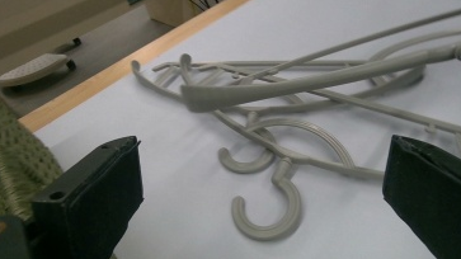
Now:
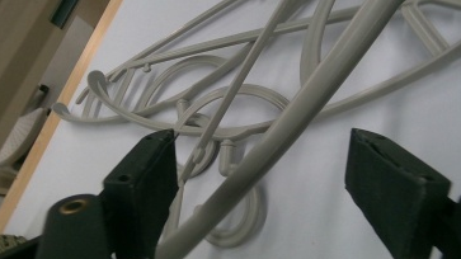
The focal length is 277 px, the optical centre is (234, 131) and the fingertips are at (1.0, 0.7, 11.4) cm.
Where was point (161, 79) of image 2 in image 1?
[244, 90]
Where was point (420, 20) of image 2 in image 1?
out of view
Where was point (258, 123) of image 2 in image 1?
[319, 158]
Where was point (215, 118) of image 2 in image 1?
[278, 139]
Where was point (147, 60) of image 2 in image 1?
[239, 70]
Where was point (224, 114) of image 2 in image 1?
[291, 139]
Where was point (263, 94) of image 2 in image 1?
[332, 140]
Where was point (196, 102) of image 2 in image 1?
[266, 120]
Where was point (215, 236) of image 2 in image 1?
[244, 223]
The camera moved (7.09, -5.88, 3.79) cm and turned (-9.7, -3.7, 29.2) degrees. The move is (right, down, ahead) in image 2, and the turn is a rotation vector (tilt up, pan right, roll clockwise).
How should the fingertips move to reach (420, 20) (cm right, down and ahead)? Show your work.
In image 1: out of view, so can't triangulate
Depth by eye ≈ 18.8 cm
Right of the camera ≈ 12.8 cm
Down from the camera ≈ -7.6 cm
From the fingertips = (right, down, depth) − fingertips = (12.8, -7.6, 18.8) − (1.0, 0.7, 11.4) = (11.8, -8.3, 7.4) cm
Between the fingers? no
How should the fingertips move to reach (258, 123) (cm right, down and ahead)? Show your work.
In image 1: (319, 158)
Lens distortion: small
Corrected for the turn = (319, 158) rotated by (9.7, 3.7, -29.2) degrees = (330, 62)
Parallax in x = 330 − 258 = 72 px
Pixels from centre = 330 − 234 = 96 px
Depth = (focal length × move right − pixels from centre × move ahead) ÷ parallax = (277 × 7.09 − 96 × 3.79) ÷ 72 = (1963.93 − 363.84) ÷ 72 = 1600.09 ÷ 72 = 22.2 cm
Right of the camera = (x − centre x) × depth ÷ focal length = (258 − 234) × 22.2 ÷ 277 = 1.9 cm
Down from the camera = (y − centre y) × depth ÷ focal length = (123 − 131) × 22.2 ÷ 277 = -0.6 cm
From the fingertips = (right, down, depth) − fingertips = (1.9, -0.6, 22.2) − (1.0, 0.7, 11.4) = (0.9, -1.3, 10.8) cm
Between the fingers? no
